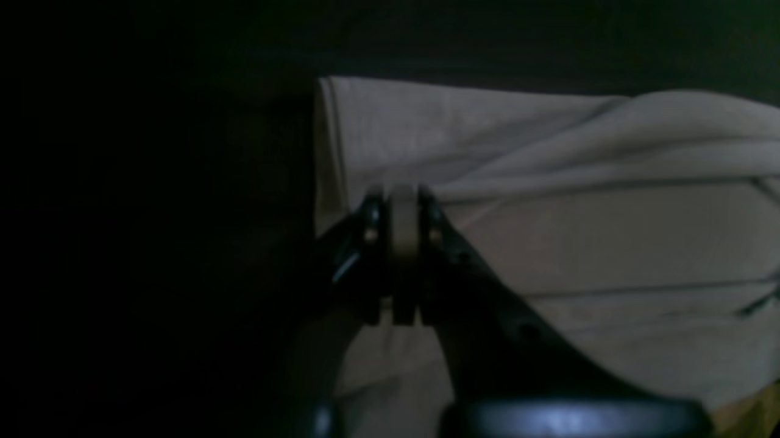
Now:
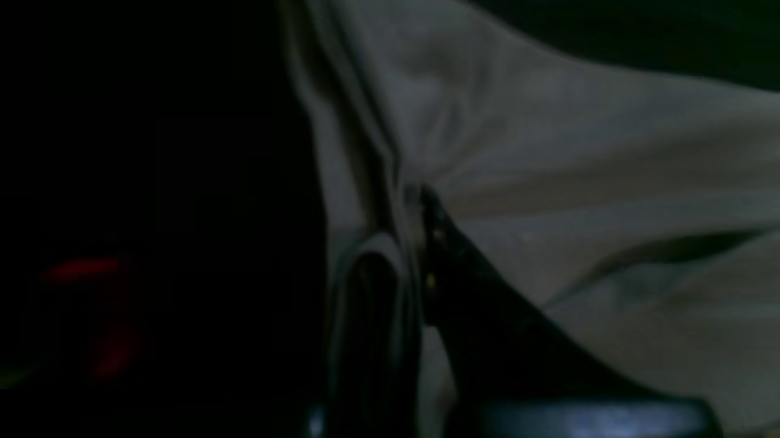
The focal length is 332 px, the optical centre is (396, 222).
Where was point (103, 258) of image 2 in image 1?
out of view
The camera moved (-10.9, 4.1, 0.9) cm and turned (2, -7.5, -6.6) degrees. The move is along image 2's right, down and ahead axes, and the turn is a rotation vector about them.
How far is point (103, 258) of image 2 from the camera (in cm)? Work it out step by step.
Same point in image 1: out of view, so can't triangulate
Depth by eye ≈ 14.9 cm
